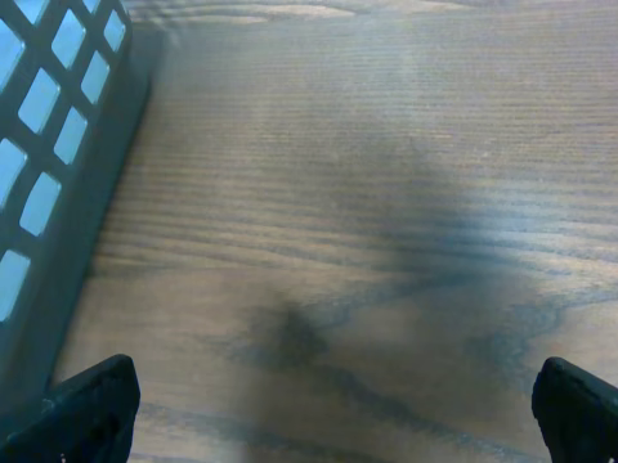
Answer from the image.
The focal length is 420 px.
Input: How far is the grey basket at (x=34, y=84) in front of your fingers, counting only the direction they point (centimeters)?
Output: 10.1 cm
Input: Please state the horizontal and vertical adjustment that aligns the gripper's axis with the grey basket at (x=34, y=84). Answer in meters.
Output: 0.117 m to the left / 0.053 m up
